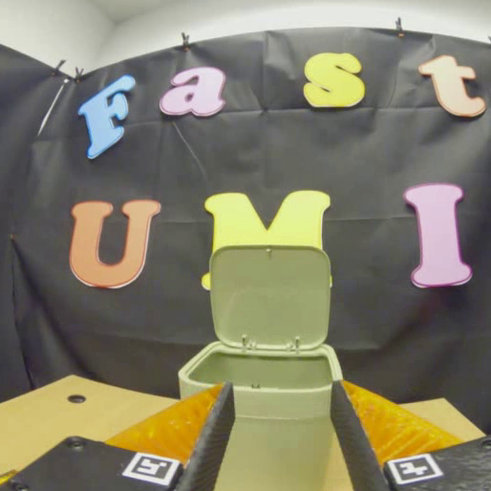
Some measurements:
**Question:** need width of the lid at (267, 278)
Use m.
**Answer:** 0.198 metres

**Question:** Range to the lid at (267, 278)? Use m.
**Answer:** 0.492 metres

